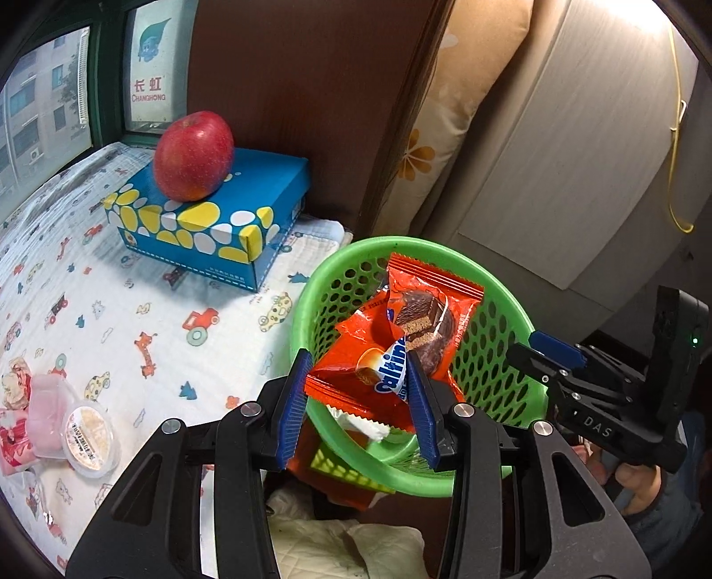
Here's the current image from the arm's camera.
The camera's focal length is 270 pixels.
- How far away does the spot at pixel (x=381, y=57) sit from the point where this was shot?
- about 21.0 centimetres
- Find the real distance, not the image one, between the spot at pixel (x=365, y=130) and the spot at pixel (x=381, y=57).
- about 9.2 centimetres
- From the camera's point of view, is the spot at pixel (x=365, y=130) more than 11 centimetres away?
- yes
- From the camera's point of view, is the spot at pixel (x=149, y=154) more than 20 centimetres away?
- yes
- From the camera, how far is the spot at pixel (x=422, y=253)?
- about 32.4 centimetres
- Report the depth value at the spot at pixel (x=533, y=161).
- about 42.4 centimetres
